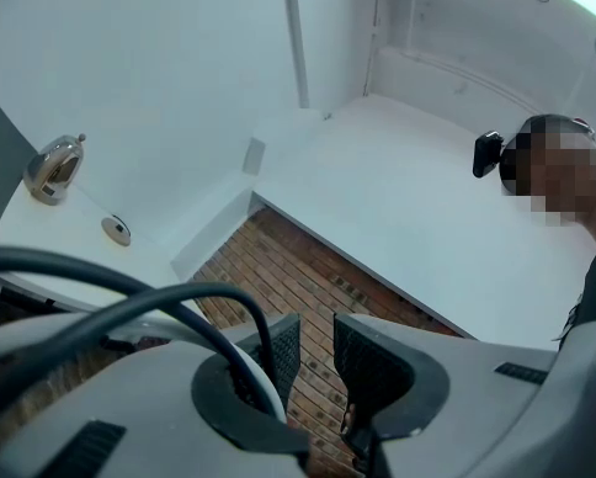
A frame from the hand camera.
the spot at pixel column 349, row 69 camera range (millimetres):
1169
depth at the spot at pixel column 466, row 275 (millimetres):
729
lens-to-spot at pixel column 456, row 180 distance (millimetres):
968
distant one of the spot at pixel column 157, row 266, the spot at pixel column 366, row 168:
spot at pixel column 366, row 168
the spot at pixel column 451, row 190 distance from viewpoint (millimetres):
940
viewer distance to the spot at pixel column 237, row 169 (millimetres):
1119
